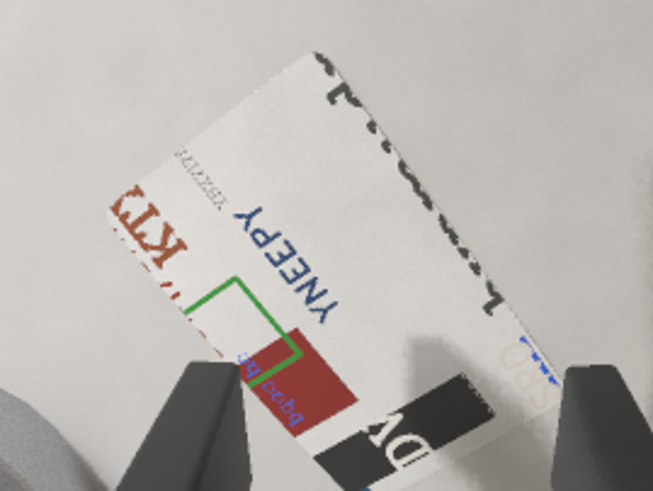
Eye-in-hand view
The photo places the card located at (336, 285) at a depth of fifteen centimetres.
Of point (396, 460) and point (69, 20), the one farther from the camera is point (396, 460).
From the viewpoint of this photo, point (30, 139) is fifteen centimetres away.
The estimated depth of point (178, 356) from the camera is sixteen centimetres.
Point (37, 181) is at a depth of fifteen centimetres.
